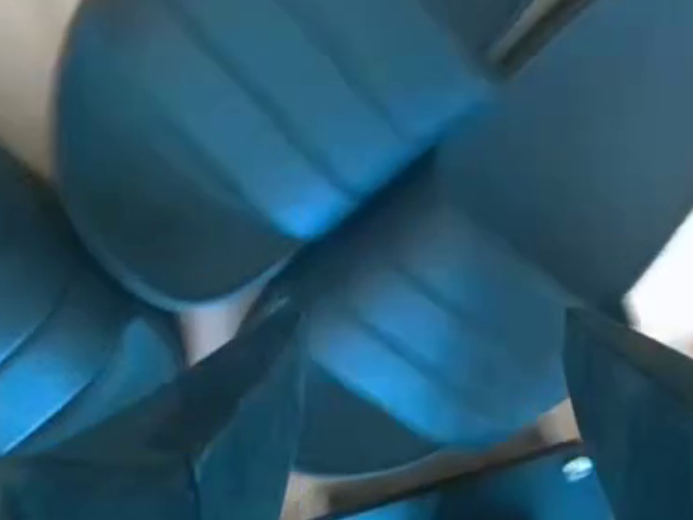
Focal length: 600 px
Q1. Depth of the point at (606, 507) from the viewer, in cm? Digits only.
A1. 23.5

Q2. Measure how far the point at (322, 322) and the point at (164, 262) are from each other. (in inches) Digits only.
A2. 2.1

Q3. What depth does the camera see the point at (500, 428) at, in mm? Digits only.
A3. 184

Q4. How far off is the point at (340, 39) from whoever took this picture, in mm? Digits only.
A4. 145

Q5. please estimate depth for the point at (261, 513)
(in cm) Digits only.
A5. 8.7

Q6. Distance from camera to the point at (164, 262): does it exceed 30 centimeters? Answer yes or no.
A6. no

